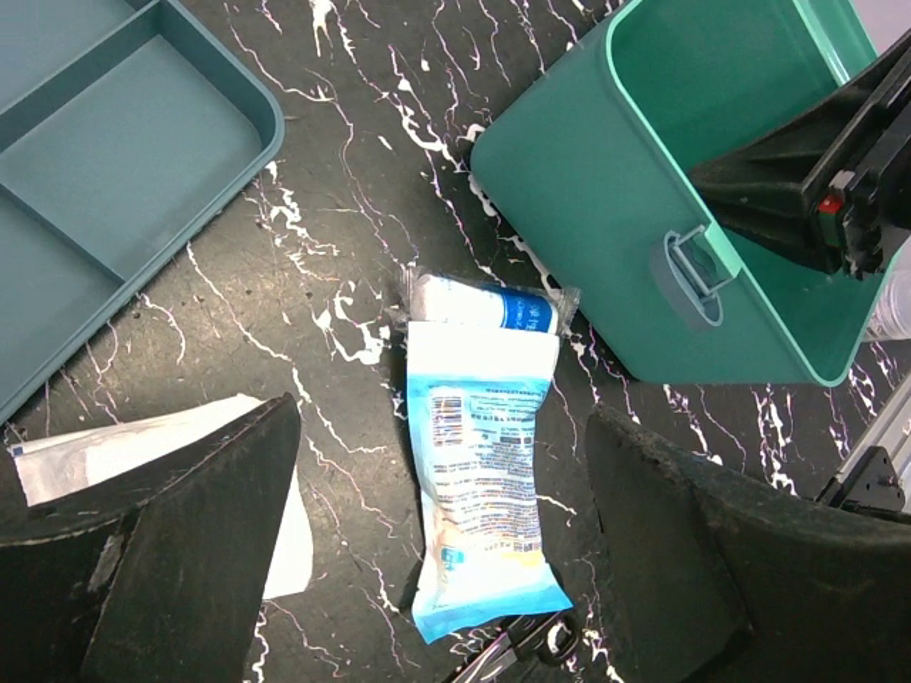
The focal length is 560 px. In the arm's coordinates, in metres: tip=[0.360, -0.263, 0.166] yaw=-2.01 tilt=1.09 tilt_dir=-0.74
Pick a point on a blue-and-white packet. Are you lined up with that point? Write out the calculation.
Blue-and-white packet: pixel (477, 484)
Going straight down, the gripper lands at: (296, 417)
Gap right in the image ~ 0.092 m
Gap up in the image ~ -0.034 m
Image right, in the arm's axes = (cos(yaw), sin(yaw)) = (cos(-2.01), sin(-2.01)) = (-0.425, -0.905)
Image up, in the arm's axes = (-sin(yaw), cos(yaw)) = (0.905, -0.425)
Move = gap right * image right + gap up * image up = 0.092 * (-0.425, -0.905) + (-0.034) * (0.905, -0.425) = (-0.070, -0.069) m
Target = tip + move = (0.360, -0.263) + (-0.070, -0.069) = (0.290, -0.332) m
Distance to move = sqrt((-0.070)**2 + (-0.069)**2) = 0.098 m
Lined up (within 0.02 m)? 0.098 >= 0.02, so no
